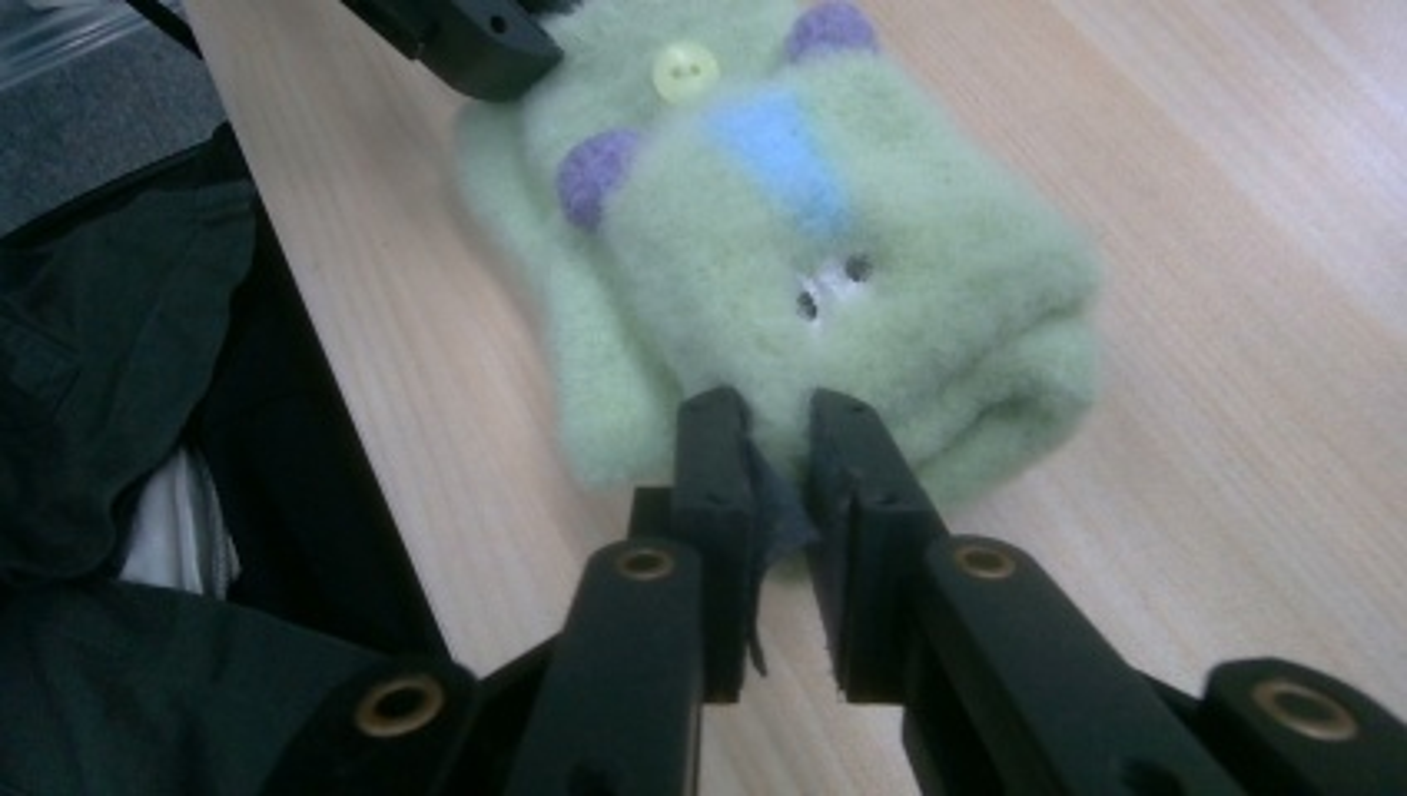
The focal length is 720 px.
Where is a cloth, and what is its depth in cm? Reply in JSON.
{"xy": [184, 555], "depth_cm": 22.5}
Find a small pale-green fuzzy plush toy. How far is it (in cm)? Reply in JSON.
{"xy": [764, 233], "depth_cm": 10.6}
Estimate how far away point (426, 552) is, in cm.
13.9
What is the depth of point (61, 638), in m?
0.204
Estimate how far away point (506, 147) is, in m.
0.140
